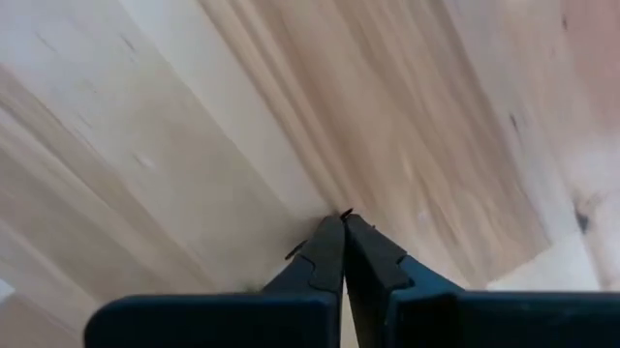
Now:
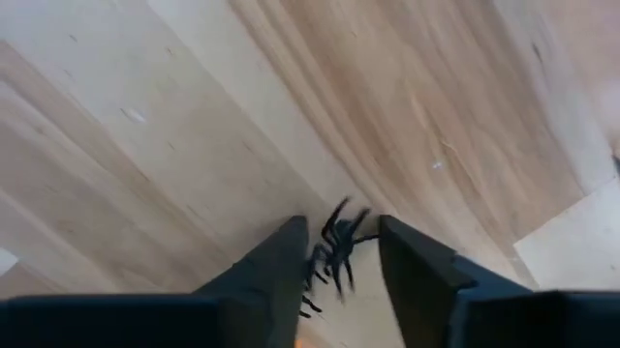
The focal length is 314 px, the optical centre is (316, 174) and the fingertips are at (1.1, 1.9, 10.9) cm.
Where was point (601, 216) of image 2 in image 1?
[563, 263]
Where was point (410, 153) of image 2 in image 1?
[397, 202]
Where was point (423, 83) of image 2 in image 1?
[413, 143]
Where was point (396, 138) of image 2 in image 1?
[386, 190]
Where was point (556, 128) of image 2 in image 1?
[528, 187]
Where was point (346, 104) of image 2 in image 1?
[343, 160]
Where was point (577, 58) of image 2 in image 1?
[550, 128]
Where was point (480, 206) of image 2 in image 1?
[459, 251]
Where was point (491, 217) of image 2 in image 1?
[468, 262]
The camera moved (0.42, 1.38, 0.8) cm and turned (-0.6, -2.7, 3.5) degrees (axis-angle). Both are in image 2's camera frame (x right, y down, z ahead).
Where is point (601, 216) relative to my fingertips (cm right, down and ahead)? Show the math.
Match in image 1: (563, 263)
Lens distortion: small
Corrected for the turn = (563, 263) rotated by (0.6, 2.7, -3.5) degrees = (592, 247)
Disparity in y = 247 − 216 = 31 px
Pixels from centre = 247 − 174 = 73 px
Depth = (focal length × move down − pixels from centre × move ahead) ÷ disparity = (314 × 1.38 − 73 × 0.8) ÷ 31 = (433.32 − 58.4) ÷ 31 = 374.92 ÷ 31 = 12.1 cm
Right of the camera = (x − centre x) × depth ÷ focal length = (601 − 316) × 12.1 ÷ 314 = 11.0 cm
Down from the camera = (y − centre y) × depth ÷ focal length = (216 − 174) × 12.1 ÷ 314 = 1.6 cm
Offset = (right, down, depth) − fingertips = (11.0, 1.6, 12.1) − (1.1, 1.9, 10.9) = (9.9, -0.3, 1.2) cm
Between the fingers? no
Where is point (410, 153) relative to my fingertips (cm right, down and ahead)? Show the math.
Match in image 1: (397, 202)
Lens distortion: small
Corrected for the turn = (397, 202) rotated by (0.6, 2.7, -3.5) degrees = (414, 194)
Disparity in y = 194 − 153 = 41 px
Pixels from centre = 194 − 174 = 20 px
Depth = (focal length × move down − pixels from centre × move ahead) ÷ disparity = (314 × 1.38 − 20 × 0.8) ÷ 41 = (433.32 − 16) ÷ 41 = 417.32 ÷ 41 = 10.2 cm
Right of the camera = (x − centre x) × depth ÷ focal length = (410 − 316) × 10.2 ÷ 314 = 3.1 cm
Down from the camera = (y − centre y) × depth ÷ focal length = (153 − 174) × 10.2 ÷ 314 = -0.7 cm
Offset = (right, down, depth) − fingertips = (3.1, -0.7, 10.2) − (1.1, 1.9, 10.9) = (2.0, -2.6, -0.7) cm
Between the fingers? no
